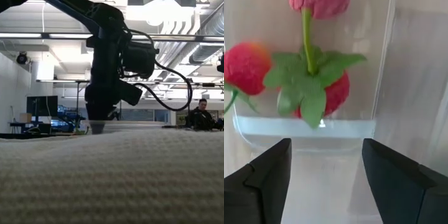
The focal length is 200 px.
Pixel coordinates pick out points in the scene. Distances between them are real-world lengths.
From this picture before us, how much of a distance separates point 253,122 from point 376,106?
0.231 ft

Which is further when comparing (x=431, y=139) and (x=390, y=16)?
(x=431, y=139)

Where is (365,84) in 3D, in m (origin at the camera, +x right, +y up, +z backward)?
(0.015, 0.015, -0.109)

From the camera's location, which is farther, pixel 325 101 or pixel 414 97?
pixel 414 97

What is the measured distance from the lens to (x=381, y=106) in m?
0.12

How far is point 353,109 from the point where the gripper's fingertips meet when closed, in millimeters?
25

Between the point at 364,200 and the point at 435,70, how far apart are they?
0.321 feet

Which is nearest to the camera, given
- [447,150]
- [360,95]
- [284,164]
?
[284,164]

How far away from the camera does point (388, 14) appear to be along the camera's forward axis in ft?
0.31

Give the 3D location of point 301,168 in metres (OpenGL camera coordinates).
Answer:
(-0.023, -0.037, -0.130)

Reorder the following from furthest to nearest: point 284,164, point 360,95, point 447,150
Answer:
point 447,150 → point 360,95 → point 284,164

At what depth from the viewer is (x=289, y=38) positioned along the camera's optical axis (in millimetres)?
95

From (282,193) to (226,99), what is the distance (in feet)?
0.20

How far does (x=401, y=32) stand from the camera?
0.10 metres

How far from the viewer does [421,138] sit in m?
0.13

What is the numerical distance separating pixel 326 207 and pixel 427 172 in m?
0.10

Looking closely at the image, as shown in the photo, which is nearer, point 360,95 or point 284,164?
point 284,164

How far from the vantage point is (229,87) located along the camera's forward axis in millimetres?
89

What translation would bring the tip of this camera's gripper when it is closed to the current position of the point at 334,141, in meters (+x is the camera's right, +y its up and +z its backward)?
(0.001, 0.002, -0.013)

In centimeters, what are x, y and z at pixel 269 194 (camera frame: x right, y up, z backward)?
(-2.2, -2.8, -6.5)

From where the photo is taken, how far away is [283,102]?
0.305 ft

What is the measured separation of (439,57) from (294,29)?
0.239ft

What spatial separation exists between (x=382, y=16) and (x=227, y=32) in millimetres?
73

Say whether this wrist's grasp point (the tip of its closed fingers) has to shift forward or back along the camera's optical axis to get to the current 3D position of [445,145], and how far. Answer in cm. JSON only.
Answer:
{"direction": "forward", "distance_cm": 2.0}

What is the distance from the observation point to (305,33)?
0.09 meters

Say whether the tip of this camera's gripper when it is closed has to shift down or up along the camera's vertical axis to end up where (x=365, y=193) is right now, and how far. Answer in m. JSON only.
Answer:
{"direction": "down", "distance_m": 0.037}

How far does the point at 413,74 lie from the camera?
109 millimetres
